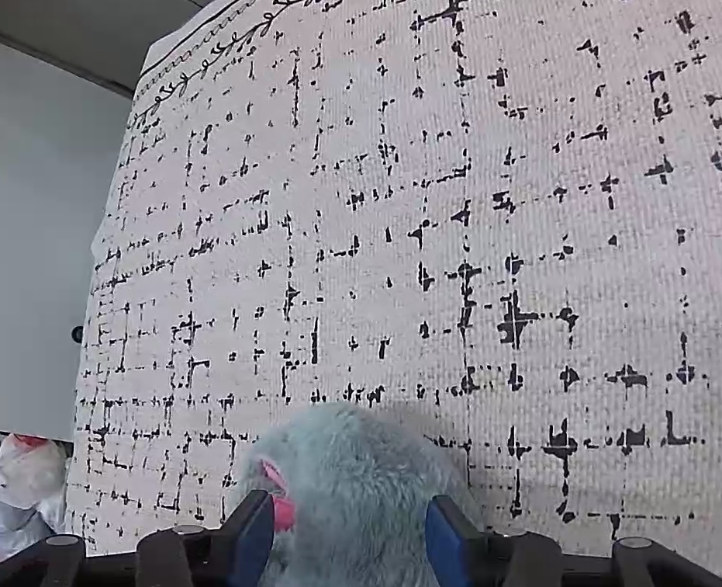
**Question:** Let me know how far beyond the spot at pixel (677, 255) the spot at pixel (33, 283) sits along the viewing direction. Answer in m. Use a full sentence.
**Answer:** From the camera, the spot at pixel (33, 283) is more distant than the spot at pixel (677, 255) by 1.043 m.

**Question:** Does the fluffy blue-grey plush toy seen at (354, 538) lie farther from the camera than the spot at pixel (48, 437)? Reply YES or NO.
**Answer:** NO

